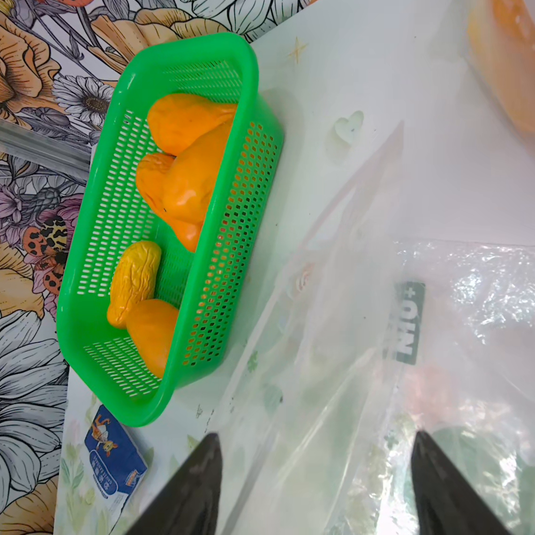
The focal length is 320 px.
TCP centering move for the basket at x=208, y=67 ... 0.12 meters left, then 0.11 meters up
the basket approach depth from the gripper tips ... 0.34 meters
